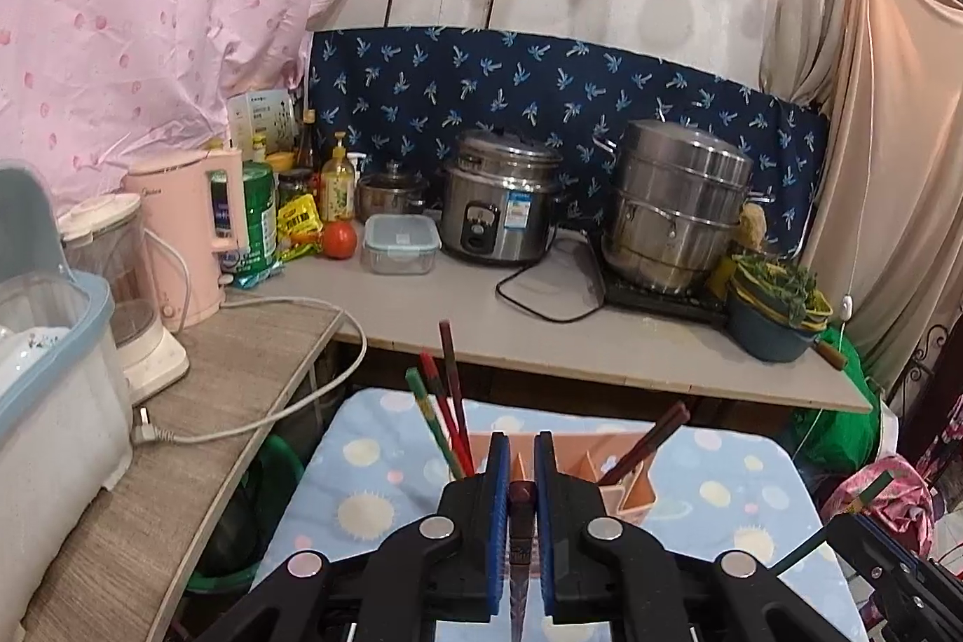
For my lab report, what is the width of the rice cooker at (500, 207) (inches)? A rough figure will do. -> 9 in
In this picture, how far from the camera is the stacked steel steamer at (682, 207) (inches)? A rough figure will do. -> 29 in
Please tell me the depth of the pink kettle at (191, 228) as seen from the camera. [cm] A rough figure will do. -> 46 cm
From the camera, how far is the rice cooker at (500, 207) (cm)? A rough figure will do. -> 82 cm
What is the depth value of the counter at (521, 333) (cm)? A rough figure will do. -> 71 cm
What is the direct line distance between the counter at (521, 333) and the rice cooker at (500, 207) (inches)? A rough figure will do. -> 11 in
